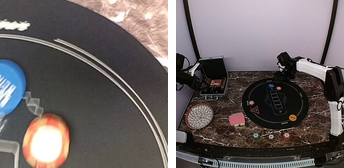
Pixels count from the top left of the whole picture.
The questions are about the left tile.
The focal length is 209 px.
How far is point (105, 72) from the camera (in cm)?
20.3
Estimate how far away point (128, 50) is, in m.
0.21
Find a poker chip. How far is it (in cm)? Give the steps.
Pixel: (46, 142)
Endpoints: (22, 142), (69, 142)
Apparent size = 69 - 22 = 47 px
True size ≈ 4.3 cm
Depth = focal length * true size / apparent size = 209 * 4.3 / 47 = 19.1 cm
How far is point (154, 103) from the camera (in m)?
0.20
